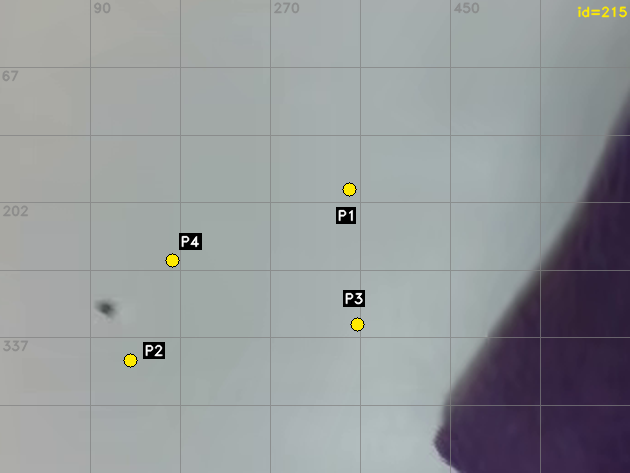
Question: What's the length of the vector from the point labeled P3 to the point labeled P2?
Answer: approx 6.1 centimeters

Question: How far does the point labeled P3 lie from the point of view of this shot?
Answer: It's 27.3 centimeters away.

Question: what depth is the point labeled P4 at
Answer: About 27.6 centimeters from the camera.

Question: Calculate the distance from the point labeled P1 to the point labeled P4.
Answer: Approximately 4.9 centimeters.

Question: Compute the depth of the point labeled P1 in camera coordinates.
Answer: About 26.2 centimeters from the camera.

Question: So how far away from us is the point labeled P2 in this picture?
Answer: That's 28.8 centimeters.

